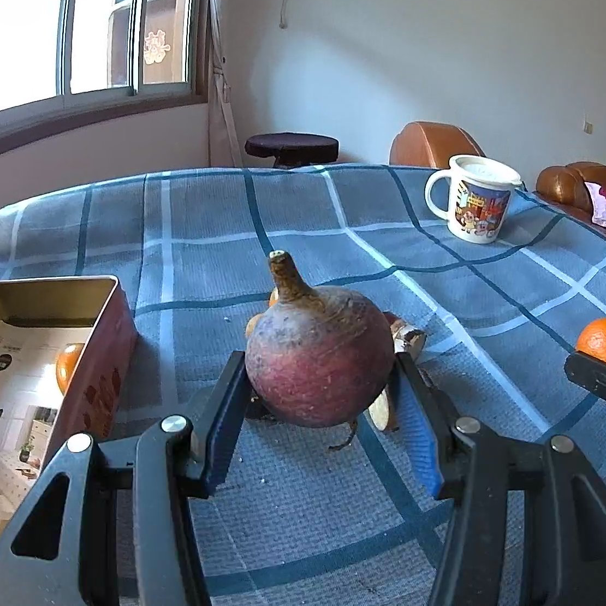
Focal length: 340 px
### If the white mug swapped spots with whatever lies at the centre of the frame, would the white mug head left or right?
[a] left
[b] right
a

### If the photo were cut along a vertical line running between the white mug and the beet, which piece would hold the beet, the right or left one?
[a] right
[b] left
b

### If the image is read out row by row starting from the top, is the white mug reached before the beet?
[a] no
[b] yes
b

